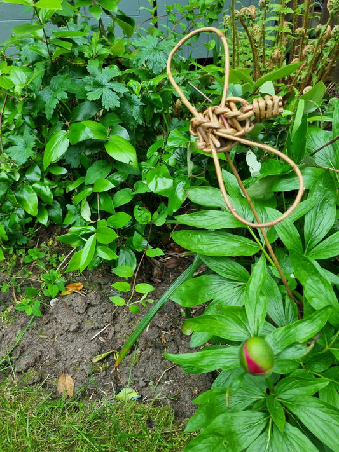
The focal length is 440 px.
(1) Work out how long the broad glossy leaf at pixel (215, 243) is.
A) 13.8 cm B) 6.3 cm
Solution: A) 13.8 cm
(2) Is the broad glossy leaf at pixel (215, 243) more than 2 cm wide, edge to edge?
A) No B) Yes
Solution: B) Yes
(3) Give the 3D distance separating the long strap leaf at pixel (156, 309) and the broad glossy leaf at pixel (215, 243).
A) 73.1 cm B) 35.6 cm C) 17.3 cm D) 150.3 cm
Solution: C) 17.3 cm
